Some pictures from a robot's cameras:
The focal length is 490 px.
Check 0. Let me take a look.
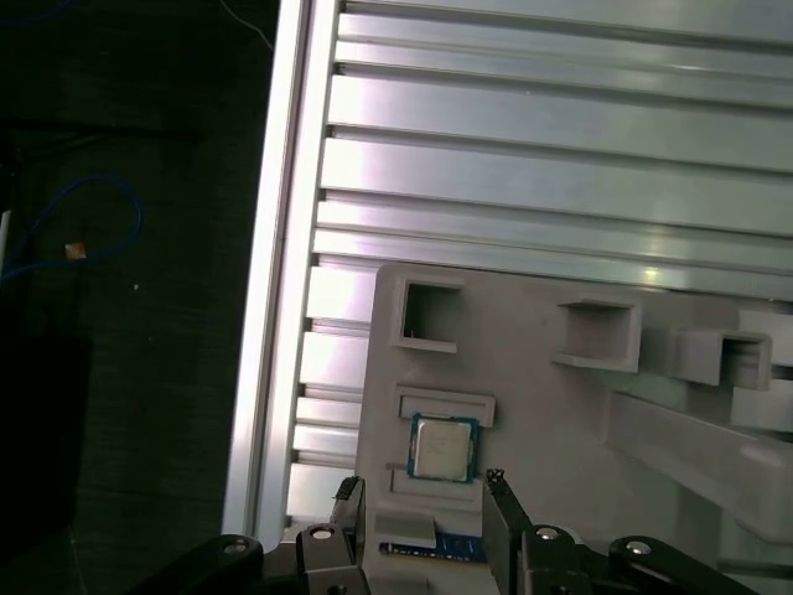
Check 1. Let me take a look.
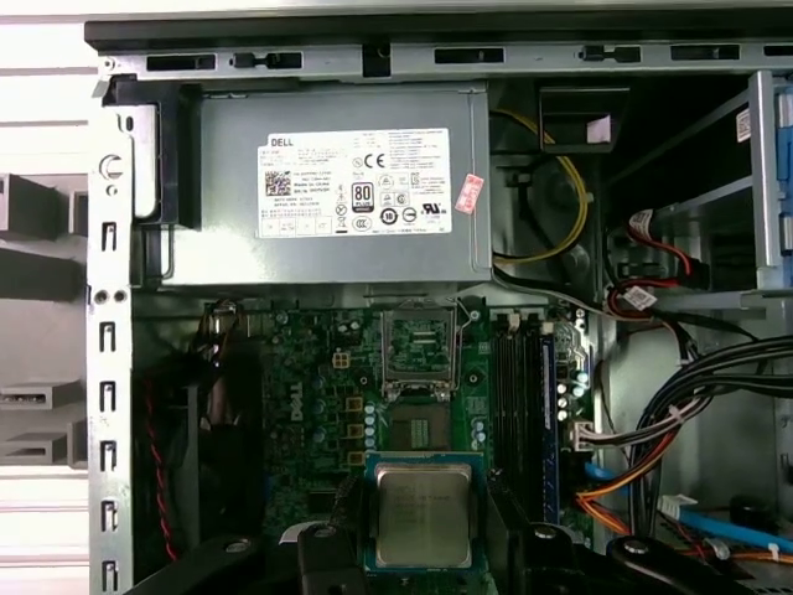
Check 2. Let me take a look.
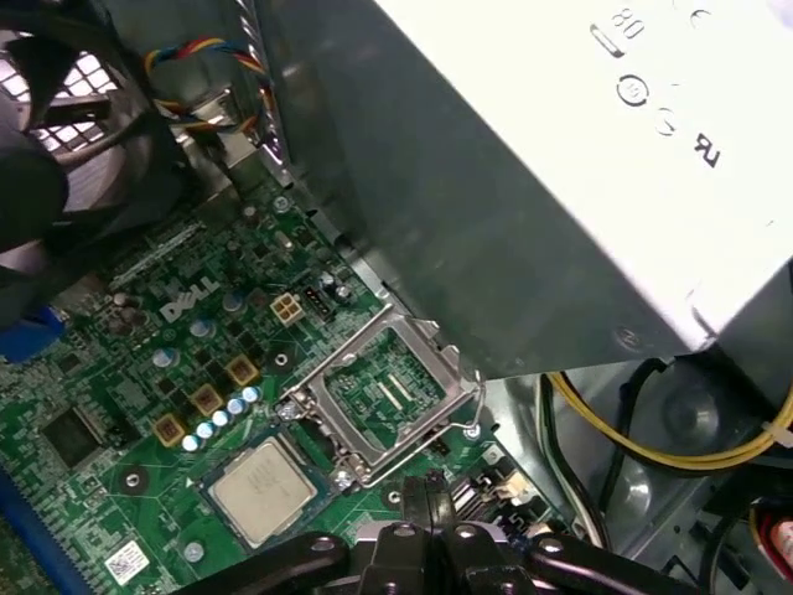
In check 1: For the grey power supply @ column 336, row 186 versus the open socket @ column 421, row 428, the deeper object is the open socket.
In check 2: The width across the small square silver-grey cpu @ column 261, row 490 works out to 34 millimetres.
